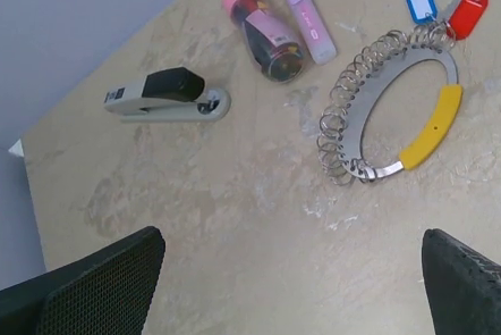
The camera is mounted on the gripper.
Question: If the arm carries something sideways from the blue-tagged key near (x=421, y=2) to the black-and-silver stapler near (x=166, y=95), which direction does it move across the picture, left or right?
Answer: Left.

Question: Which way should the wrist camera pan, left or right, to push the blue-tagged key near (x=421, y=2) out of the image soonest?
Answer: Left.

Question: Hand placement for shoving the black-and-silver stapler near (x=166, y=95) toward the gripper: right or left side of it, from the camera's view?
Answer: Left.

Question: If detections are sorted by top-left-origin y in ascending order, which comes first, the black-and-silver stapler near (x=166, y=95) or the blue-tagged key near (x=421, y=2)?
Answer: The blue-tagged key.

